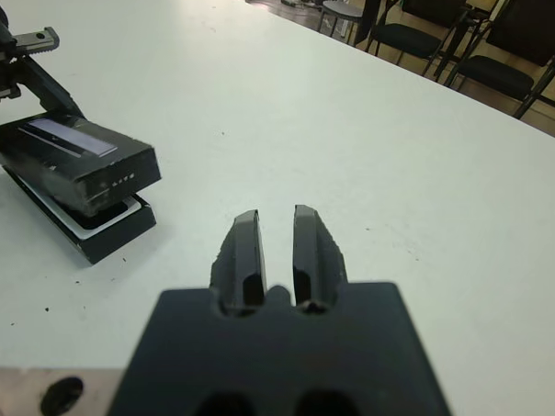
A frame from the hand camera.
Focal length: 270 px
**Question:** Where in the image can you see the lid? Format: JSON
**Answer:** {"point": [73, 159]}

**Question:** I'm trying to figure out if pixel column 77, row 219 or pixel column 503, row 105 is closer to the camera. Which? Format: JSON
**Answer:** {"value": "pixel column 77, row 219"}

**Question:** Would you say pixel column 457, row 258 is behind the box, depth-wise, from the camera's view? Format: JSON
**Answer:** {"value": true}

**Question:** Pixel column 334, row 218 and pixel column 23, row 319: which of them is farther from the lens? Format: JSON
**Answer:** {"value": "pixel column 334, row 218"}

